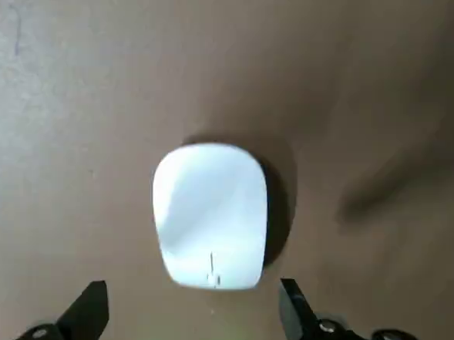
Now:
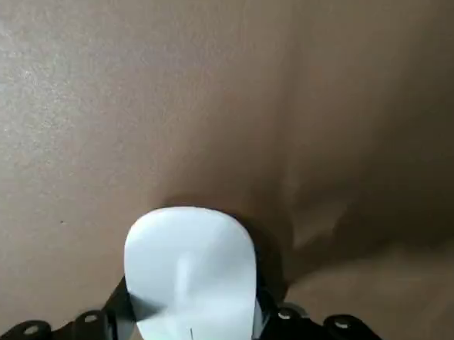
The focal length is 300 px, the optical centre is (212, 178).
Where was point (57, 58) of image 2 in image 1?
[89, 18]
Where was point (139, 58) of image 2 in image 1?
[158, 13]
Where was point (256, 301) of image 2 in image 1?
[265, 230]
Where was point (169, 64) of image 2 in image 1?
[183, 17]
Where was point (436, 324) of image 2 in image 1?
[426, 252]
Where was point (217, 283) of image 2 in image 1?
[231, 216]
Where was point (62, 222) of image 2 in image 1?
[92, 172]
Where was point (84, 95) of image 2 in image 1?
[112, 50]
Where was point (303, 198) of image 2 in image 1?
[302, 135]
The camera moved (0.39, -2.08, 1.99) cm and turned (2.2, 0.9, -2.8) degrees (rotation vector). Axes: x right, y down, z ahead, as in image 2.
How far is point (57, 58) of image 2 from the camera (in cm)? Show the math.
Match in image 1: (89, 18)
Lens distortion: small
Corrected for the turn = (89, 18) rotated by (-2.2, -0.9, 2.8) degrees = (94, 26)
Shift in x = 94 - 57 = 37 px
Pixels from centre = 94 - 212 = -118 px
Depth = (focal length · move right - pixels from centre · move ahead) / shift = (300 · 0.39 - (-118) · 1.99) / 37 = (117 - (-234.82)) / 37 = 351.82 / 37 = 9.5 cm
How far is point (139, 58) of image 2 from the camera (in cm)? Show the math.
Match in image 1: (158, 13)
Lens distortion: small
Corrected for the turn = (158, 13) rotated by (-2.2, -0.9, 2.8) degrees = (162, 25)
Shift in y = 25 - 58 = -33 px
Pixels from centre = 25 - 178 = -153 px
Depth = (focal length · move down - pixels from centre · move ahead) / shift = (300 · (-2.08) - (-153) · 1.99) / (-33) = (-624 - (-304.47)) / (-33) = -319.53 / (-33) = 9.7 cm
